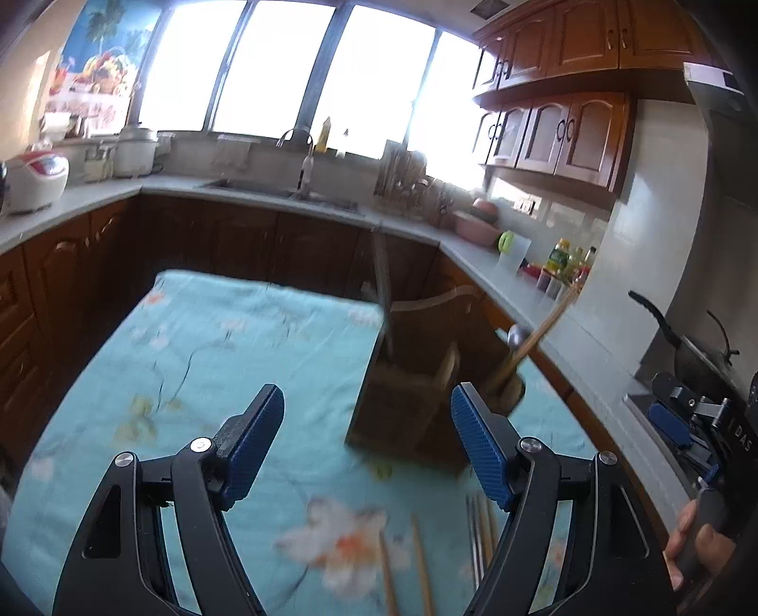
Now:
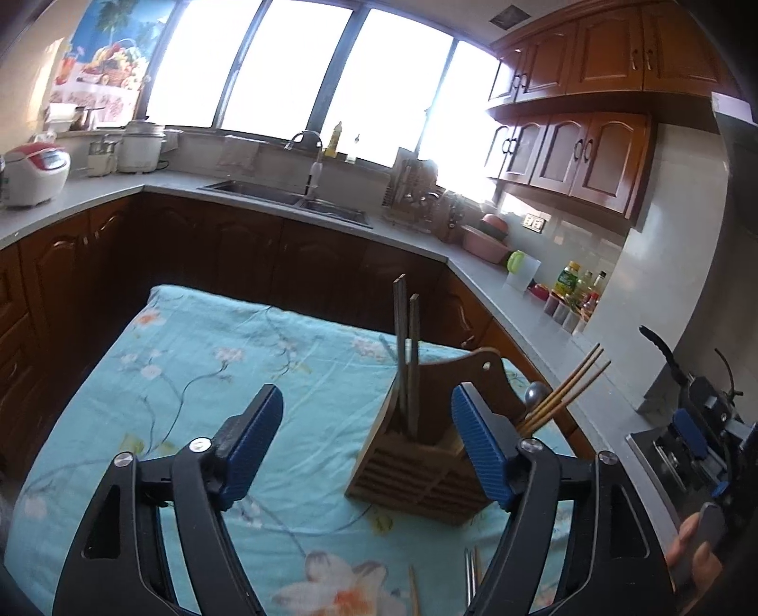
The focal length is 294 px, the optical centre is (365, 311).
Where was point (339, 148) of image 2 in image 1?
[329, 143]
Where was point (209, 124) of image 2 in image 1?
[200, 127]
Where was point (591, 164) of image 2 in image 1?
[574, 143]
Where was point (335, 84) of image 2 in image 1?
[322, 81]
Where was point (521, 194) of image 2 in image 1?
[509, 178]
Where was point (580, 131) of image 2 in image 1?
[561, 112]
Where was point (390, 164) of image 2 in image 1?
[378, 156]
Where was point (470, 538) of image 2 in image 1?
[471, 487]
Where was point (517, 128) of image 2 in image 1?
[501, 114]
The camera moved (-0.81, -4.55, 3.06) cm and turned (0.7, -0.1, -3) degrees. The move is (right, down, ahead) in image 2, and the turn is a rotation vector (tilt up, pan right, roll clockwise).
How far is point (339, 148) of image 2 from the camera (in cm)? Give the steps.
Match in image 1: (329, 143)
Lens distortion: too large to triangulate
Depth: about 150.0 cm
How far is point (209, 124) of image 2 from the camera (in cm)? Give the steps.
Match in image 1: (200, 127)
Lens distortion: too large to triangulate
Depth: about 141.1 cm
